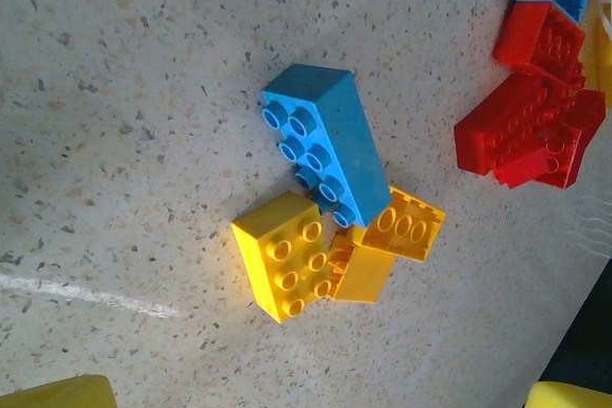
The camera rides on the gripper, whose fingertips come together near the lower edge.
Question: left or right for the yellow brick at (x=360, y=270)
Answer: Right

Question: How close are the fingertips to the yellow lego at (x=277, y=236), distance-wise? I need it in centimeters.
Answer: 8.3 cm

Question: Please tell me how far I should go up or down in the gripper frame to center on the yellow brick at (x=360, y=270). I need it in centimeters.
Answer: Down 3.5 cm

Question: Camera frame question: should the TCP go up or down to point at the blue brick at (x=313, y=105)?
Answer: Up

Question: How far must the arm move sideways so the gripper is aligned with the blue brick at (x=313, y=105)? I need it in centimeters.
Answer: Left 0.2 cm

